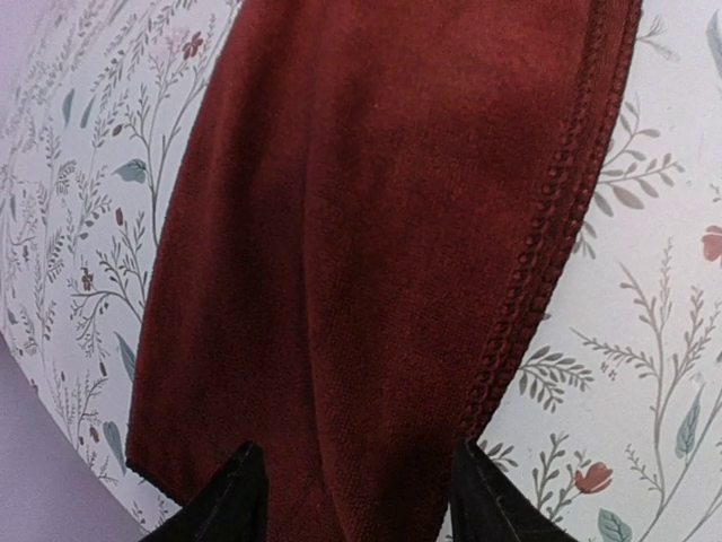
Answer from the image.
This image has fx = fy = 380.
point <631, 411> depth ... 3.5 inches
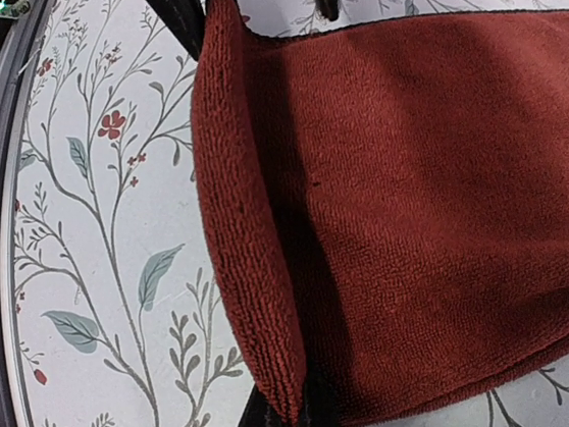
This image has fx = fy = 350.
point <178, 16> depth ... 3.9 inches
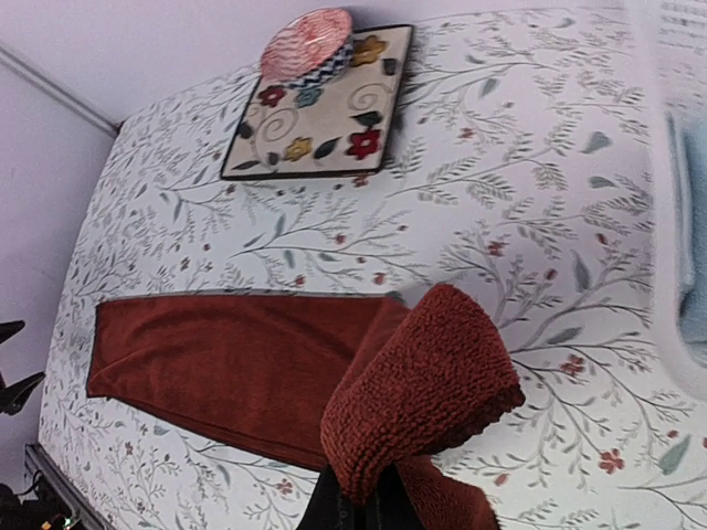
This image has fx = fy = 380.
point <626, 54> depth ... 10.5 inches
